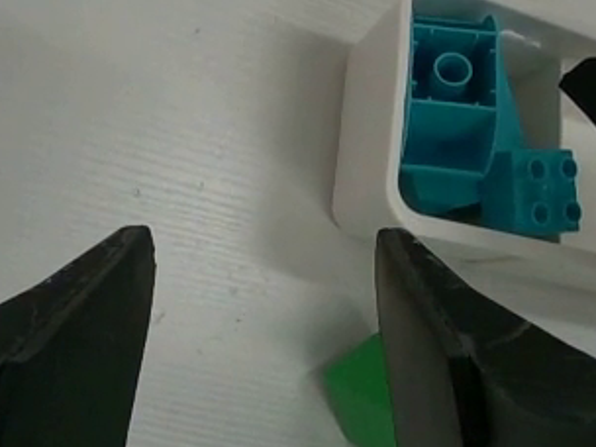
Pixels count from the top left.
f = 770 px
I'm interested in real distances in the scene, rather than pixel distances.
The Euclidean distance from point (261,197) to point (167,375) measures 74 mm.
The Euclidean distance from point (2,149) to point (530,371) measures 221 mm.
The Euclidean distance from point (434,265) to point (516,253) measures 155 mm.
